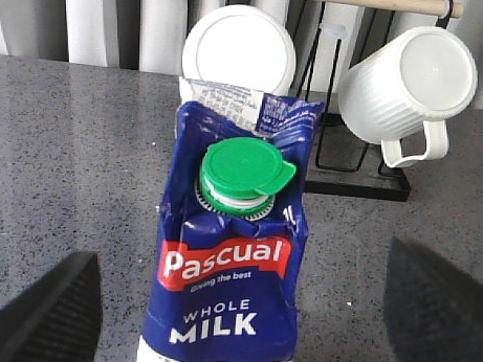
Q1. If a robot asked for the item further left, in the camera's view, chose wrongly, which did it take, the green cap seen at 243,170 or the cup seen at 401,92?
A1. The cup.

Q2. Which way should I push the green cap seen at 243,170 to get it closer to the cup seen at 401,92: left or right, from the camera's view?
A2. Right.

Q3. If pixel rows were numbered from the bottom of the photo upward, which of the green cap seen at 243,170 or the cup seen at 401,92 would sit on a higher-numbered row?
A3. The cup.

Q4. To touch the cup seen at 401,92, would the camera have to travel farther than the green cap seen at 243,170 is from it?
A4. Yes.

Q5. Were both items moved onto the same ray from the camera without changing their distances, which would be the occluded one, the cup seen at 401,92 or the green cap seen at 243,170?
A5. The cup.

